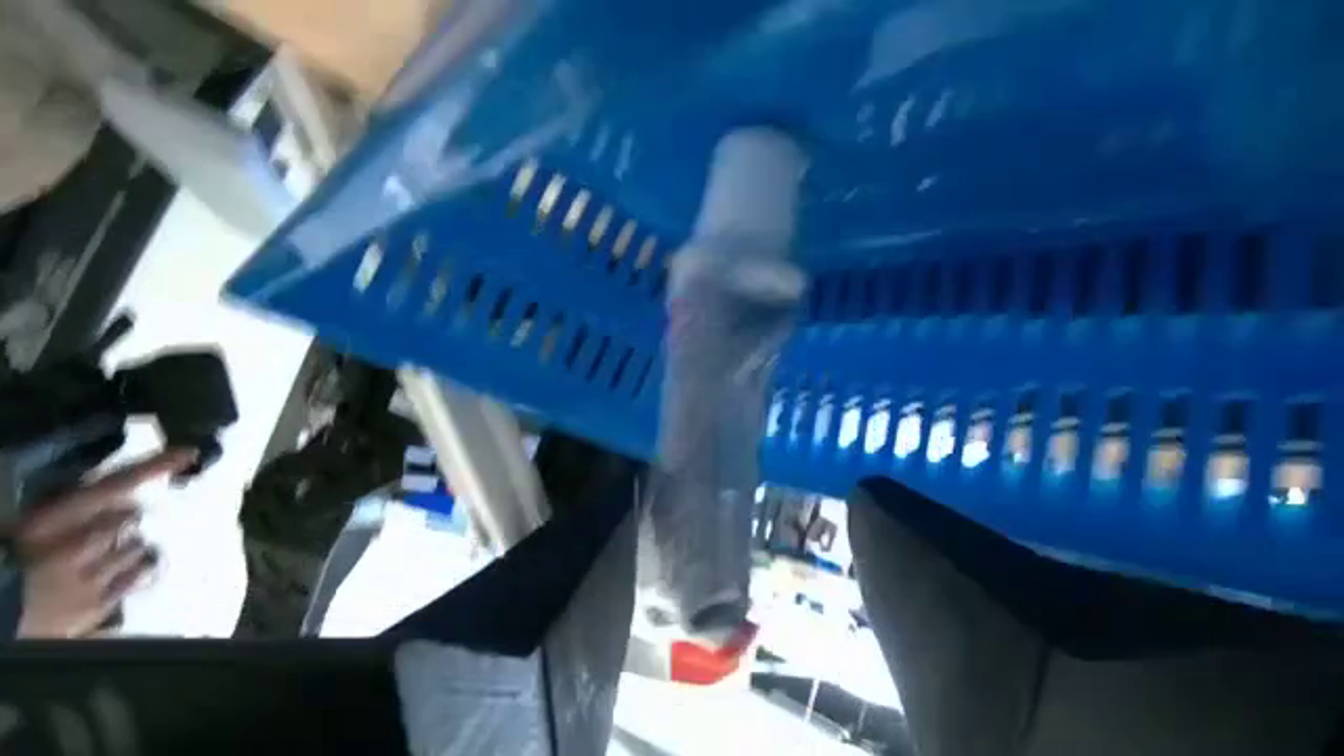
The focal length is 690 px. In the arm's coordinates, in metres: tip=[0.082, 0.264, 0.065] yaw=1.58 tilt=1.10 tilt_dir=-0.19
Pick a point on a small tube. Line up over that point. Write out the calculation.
Small tube: pixel (715, 379)
Spot straight below the gripper: (740, 501)
Offset right in the picture ≈ -0.011 m
Offset up in the picture ≈ 0.007 m
Picture right, in the arm's axes = (cos(yaw), sin(yaw)) = (cos(1.58), sin(1.58)) = (-0.009, 1.000)
Picture up, in the arm's axes = (-sin(yaw), cos(yaw)) = (-1.000, -0.009)
Move = offset right × picture right + offset up × picture up = -0.011 × (-0.009, 1.000) + 0.007 × (-1.000, -0.009) = (-0.007, -0.011) m
Goal = tip + move = (0.082, 0.264) + (-0.007, -0.011) = (0.075, 0.253) m
Distance to move = √((-0.007)² + (-0.011)²) = 0.013 m
Lined up before the move (within 0.02 m)? 0.013 < 0.02, so yes
